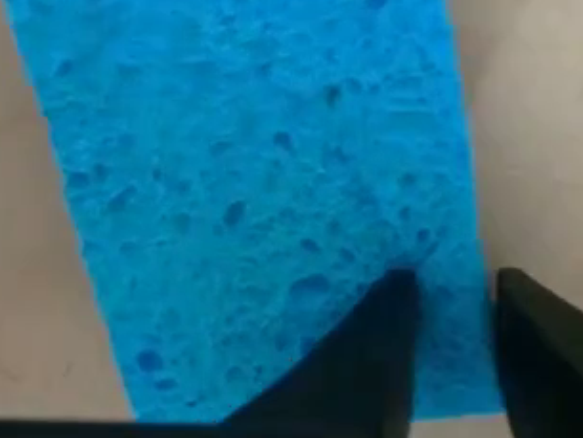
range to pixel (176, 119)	10.4 centimetres
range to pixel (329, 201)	10.5 centimetres
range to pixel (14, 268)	11.1 centimetres
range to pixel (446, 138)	9.7 centimetres
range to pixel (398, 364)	7.3 centimetres
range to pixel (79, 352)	11.4 centimetres
